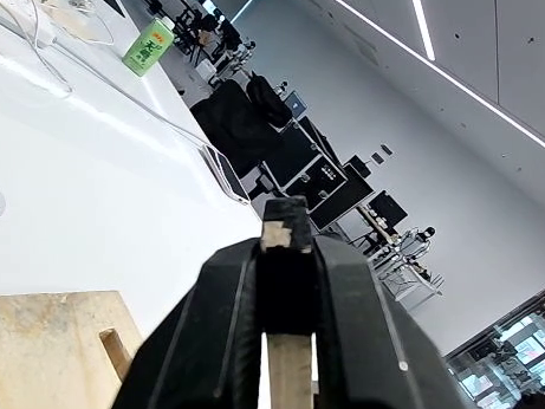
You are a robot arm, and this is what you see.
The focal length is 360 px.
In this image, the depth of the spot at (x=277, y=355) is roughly 85 mm.
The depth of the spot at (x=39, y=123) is 406 mm.
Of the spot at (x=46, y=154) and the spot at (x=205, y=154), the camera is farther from the spot at (x=205, y=154).
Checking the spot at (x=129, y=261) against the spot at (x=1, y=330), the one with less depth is the spot at (x=1, y=330).
